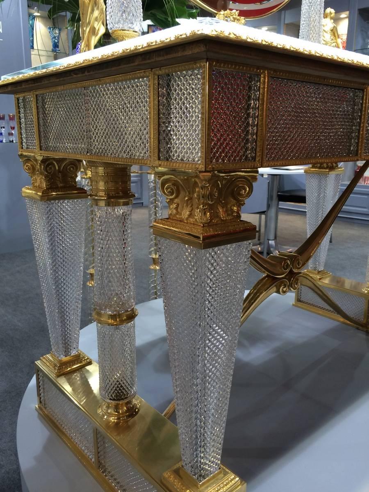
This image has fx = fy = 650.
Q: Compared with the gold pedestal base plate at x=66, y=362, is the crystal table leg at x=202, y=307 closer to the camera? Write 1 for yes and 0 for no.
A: 1
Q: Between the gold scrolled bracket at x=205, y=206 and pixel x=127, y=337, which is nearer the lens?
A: The gold scrolled bracket at x=205, y=206, it seems.
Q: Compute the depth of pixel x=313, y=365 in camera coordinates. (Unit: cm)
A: Somewhere near 192.1 centimeters.
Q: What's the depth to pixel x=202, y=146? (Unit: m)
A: That's 1.082 meters.
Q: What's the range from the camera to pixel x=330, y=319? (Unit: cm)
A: Pixel x=330, y=319 sits about 227.6 centimeters away.
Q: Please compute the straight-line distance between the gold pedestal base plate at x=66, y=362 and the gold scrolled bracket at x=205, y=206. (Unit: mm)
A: Around 741 millimeters.
